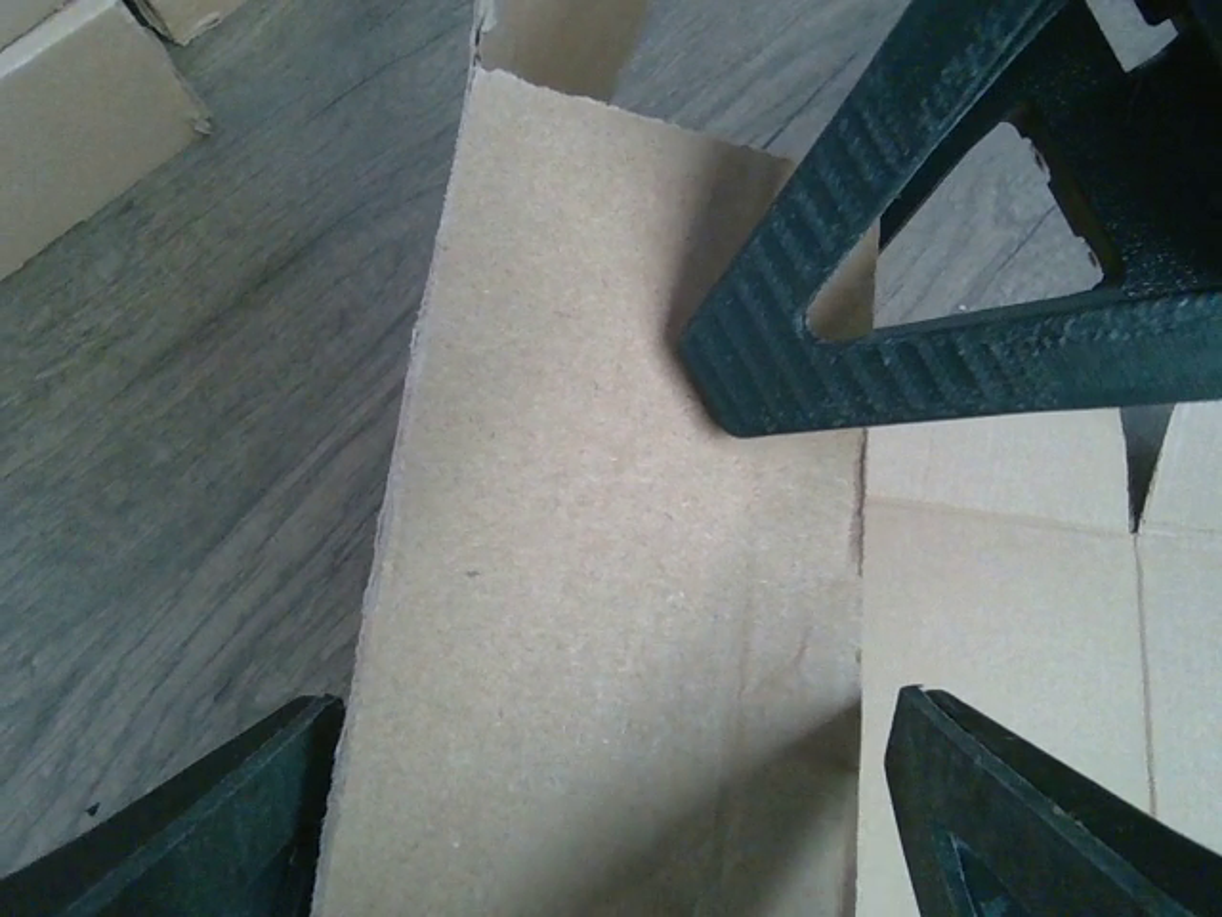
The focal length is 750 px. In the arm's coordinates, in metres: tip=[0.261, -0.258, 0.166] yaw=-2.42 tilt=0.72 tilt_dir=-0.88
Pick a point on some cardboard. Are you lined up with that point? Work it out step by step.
Cardboard: at (96, 104)
Where the gripper would land if lowered straight down: (623, 737)
Error right in the picture ~ -0.177 m
Error up in the picture ~ 0.200 m
Picture right, in the arm's axes = (cos(yaw), sin(yaw)) = (cos(-2.42), sin(-2.42)) = (-0.751, -0.661)
Picture up, in the arm's axes = (-sin(yaw), cos(yaw)) = (0.661, -0.751)
Move = error right * picture right + error up * picture up = -0.177 * (-0.751, -0.661) + 0.200 * (0.661, -0.751) = (0.265, -0.033) m
Target = tip + move = (0.261, -0.258) + (0.265, -0.033) = (0.526, -0.291) m
Distance to move = sqrt(0.265**2 + (-0.033)**2) = 0.267 m
Lined up (within 0.02 m)? 0.267 >= 0.02, so no
